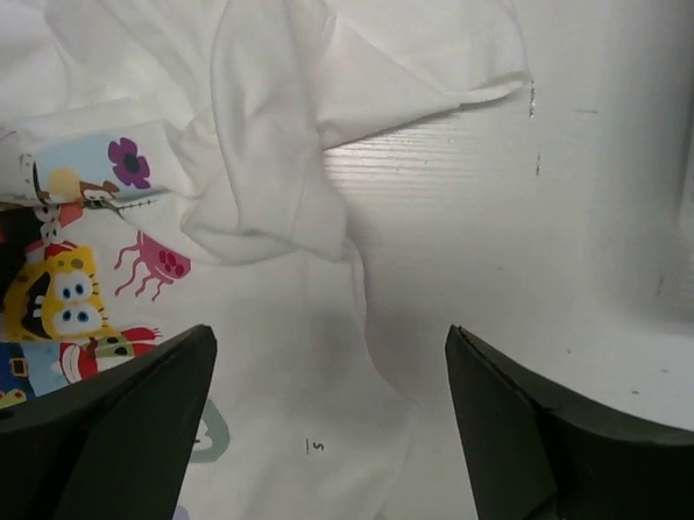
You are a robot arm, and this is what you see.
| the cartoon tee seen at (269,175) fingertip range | 13.2 centimeters. |
